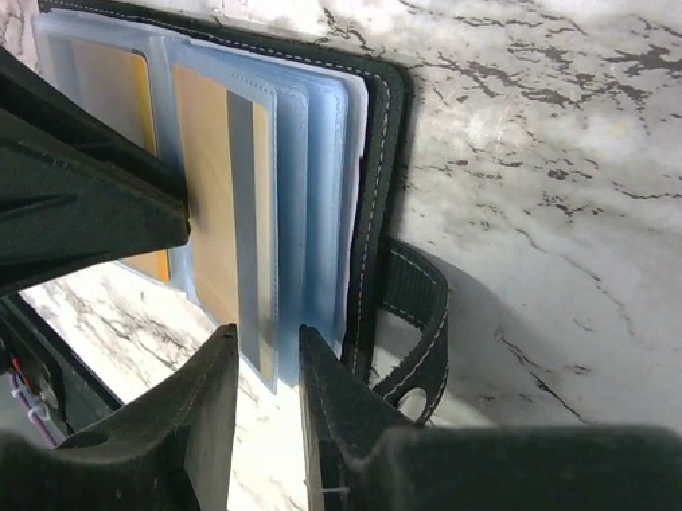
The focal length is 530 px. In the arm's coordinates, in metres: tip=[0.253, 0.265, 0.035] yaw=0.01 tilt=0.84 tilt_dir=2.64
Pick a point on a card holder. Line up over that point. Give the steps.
Card holder: at (390, 277)
Spot straight below the gripper: (282, 329)
Error right in the image ≈ 0.026 m
Error up in the image ≈ 0.021 m
Image right, in the arm's axes = (cos(yaw), sin(yaw)) = (cos(0.01), sin(0.01)) = (1.000, 0.010)
Image up, in the arm's axes = (-sin(yaw), cos(yaw)) = (-0.010, 1.000)
Move = error right · image right + error up · image up = 0.026 · (1.000, 0.010) + 0.021 · (-0.010, 1.000) = (0.026, 0.021) m
Target = tip + move = (0.253, 0.265) + (0.026, 0.021) = (0.279, 0.286) m
Length of the move = √(0.026² + 0.021²) = 0.033 m
Lined up to begin with (within 0.02 m)? 0.033 ≥ 0.02, so no
